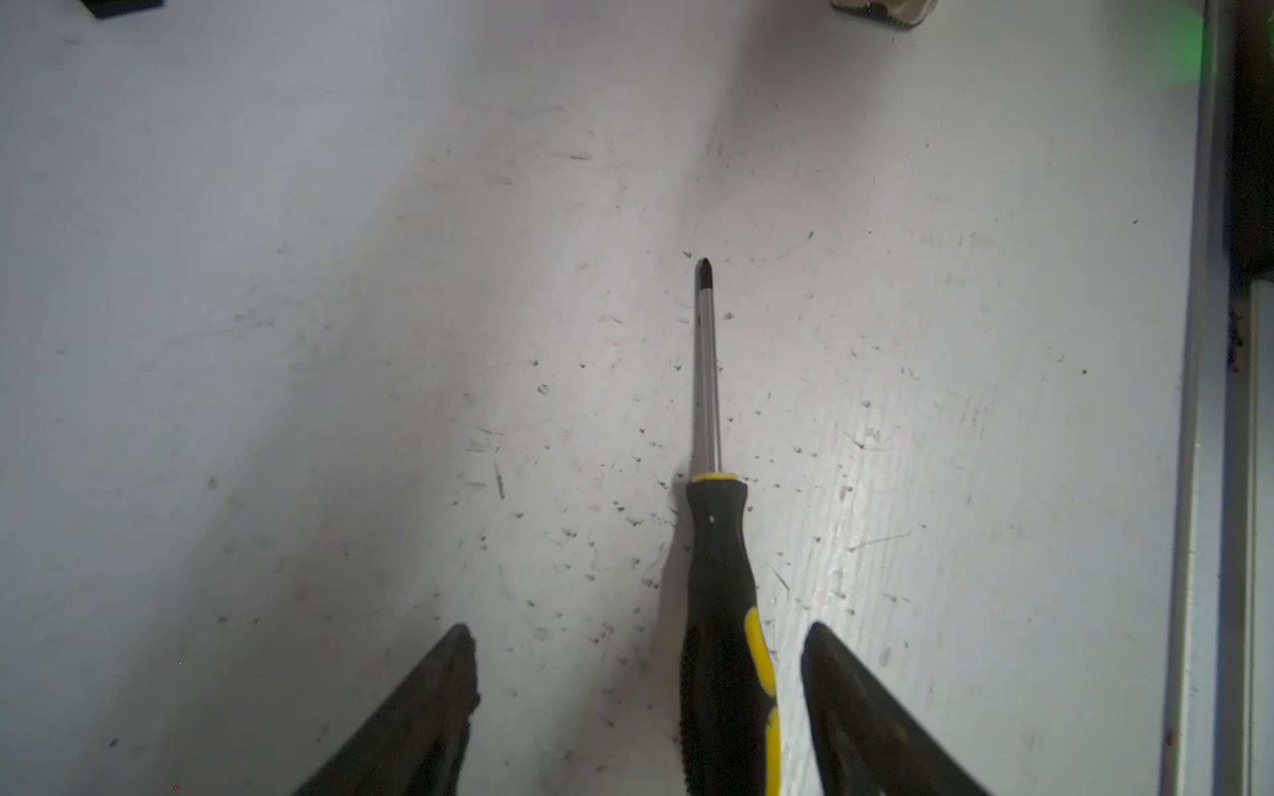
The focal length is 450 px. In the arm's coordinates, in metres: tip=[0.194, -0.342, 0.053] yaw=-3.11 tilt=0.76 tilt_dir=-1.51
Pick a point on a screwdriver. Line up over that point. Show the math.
Screwdriver: pixel (727, 670)
Spot straight below the gripper: (633, 613)
Gap right in the picture ≈ 0.024 m
Gap up in the picture ≈ -0.010 m
Picture right, in the arm's axes = (cos(yaw), sin(yaw)) = (cos(-3.11), sin(-3.11)) = (-1.000, -0.032)
Picture up, in the arm's axes = (-sin(yaw), cos(yaw)) = (0.032, -1.000)
Move = gap right × picture right + gap up × picture up = 0.024 × (-1.000, -0.032) + (-0.010) × (0.032, -1.000) = (-0.024, 0.009) m
Goal = tip + move = (0.194, -0.342) + (-0.024, 0.009) = (0.170, -0.333) m
Distance to move = √((-0.024)² + 0.009²) = 0.026 m
Already lined up (within 0.02 m)? 0.026 ≥ 0.02, so no
